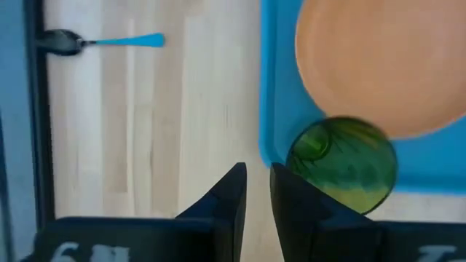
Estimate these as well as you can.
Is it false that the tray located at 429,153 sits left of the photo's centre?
yes
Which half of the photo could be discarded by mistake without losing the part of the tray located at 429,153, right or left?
left
